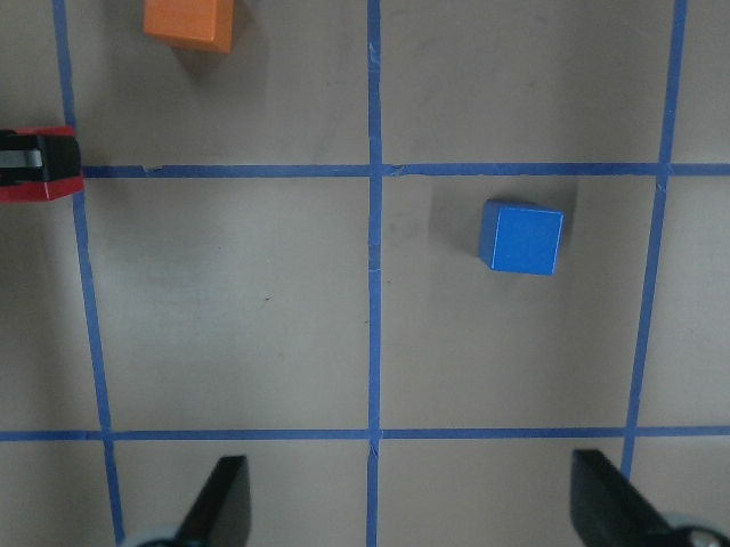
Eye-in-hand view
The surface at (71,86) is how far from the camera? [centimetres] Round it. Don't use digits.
Forty-two centimetres.
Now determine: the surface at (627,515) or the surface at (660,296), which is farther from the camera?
The surface at (660,296).
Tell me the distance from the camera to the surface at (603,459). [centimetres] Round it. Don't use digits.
Fourteen centimetres.
